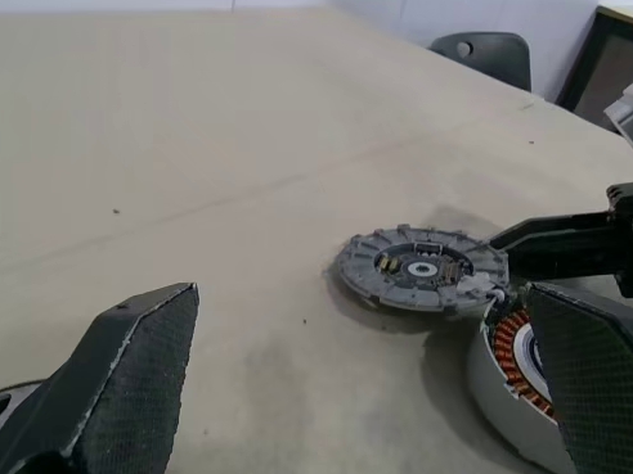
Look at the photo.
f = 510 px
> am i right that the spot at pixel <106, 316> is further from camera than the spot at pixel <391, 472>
Nope
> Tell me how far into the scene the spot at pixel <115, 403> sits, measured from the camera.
6.4cm
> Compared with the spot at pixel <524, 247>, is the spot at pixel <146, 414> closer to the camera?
Yep
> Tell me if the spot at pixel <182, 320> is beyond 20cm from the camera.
Nope
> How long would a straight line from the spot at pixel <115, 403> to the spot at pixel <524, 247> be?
24.6cm
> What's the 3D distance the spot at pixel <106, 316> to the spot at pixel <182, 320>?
2.0cm
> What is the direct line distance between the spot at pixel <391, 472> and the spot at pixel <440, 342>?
7.5cm
